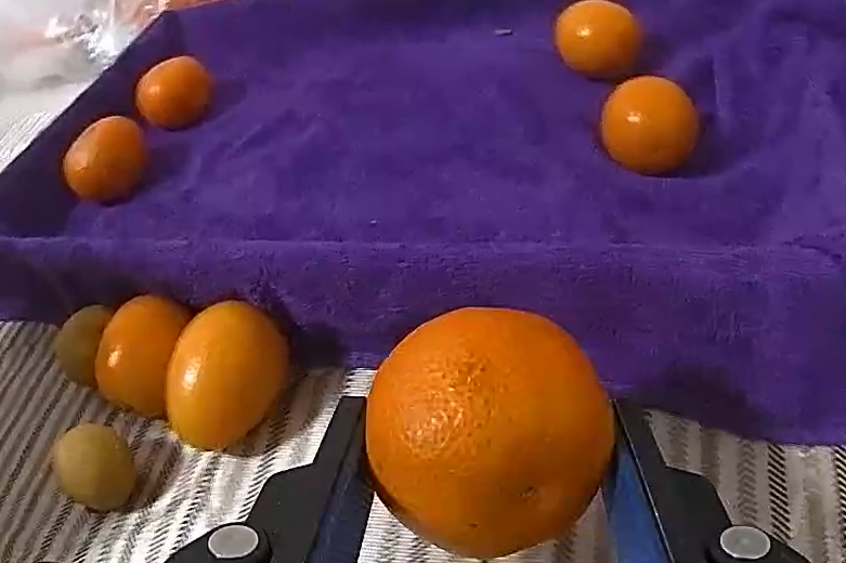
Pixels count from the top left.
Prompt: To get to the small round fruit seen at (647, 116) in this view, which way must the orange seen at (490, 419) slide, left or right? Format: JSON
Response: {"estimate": "right"}

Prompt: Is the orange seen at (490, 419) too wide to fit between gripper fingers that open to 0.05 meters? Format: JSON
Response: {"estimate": false}

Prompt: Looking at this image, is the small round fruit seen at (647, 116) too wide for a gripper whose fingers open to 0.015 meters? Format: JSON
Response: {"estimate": true}

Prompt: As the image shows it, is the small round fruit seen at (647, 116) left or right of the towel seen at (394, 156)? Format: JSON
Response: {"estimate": "right"}

